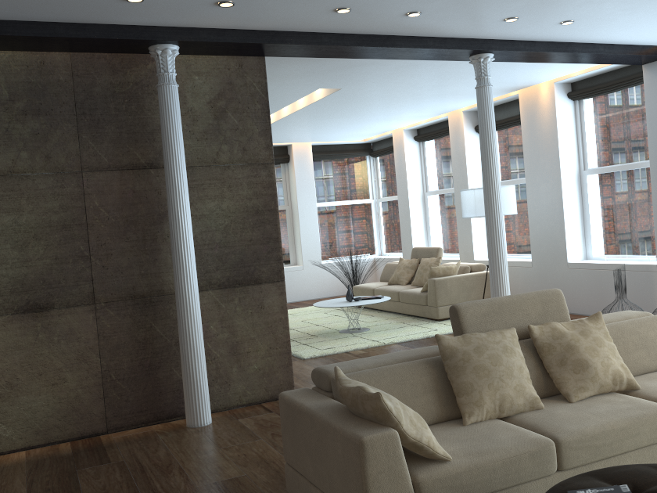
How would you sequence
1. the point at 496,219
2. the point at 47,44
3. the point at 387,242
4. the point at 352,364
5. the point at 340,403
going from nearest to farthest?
1. the point at 340,403
2. the point at 352,364
3. the point at 47,44
4. the point at 496,219
5. the point at 387,242

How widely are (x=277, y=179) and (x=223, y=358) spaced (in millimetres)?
8068

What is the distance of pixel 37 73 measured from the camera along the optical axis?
5.15 metres

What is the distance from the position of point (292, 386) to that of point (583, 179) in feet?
17.0

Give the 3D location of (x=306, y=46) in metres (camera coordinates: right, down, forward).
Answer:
(-0.18, -1.61, 5.60)

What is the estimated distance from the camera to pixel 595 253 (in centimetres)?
892

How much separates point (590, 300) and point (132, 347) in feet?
19.0

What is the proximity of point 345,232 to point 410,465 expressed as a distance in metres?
11.0

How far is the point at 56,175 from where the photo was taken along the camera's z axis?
17.1ft

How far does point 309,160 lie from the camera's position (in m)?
13.3

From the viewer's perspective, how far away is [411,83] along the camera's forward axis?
8.08m

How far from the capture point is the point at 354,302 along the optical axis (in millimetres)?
8910

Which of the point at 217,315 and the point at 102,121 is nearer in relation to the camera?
the point at 102,121

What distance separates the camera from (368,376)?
11.6ft

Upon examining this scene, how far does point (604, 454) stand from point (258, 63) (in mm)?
4053

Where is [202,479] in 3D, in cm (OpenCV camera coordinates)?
(-76, 139, 418)

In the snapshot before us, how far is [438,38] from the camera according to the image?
6.05 meters

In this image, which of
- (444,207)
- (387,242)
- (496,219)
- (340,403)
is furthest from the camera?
(387,242)

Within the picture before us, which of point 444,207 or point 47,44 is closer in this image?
point 47,44

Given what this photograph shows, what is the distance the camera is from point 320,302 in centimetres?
926

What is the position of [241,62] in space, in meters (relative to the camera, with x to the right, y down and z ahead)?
(-0.72, -1.53, 5.77)

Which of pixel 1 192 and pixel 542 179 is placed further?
pixel 542 179

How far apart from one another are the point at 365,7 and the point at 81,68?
218cm
